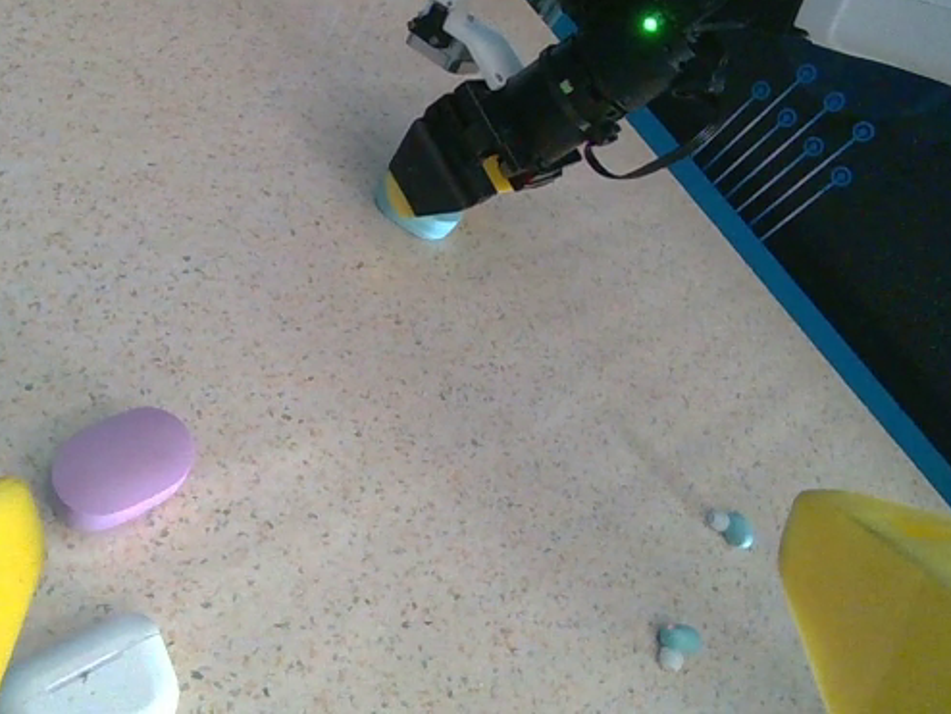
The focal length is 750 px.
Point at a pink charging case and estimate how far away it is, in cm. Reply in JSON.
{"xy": [122, 464], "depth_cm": 31.0}
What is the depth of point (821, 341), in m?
0.670
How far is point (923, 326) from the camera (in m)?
0.642
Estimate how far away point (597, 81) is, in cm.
40.2
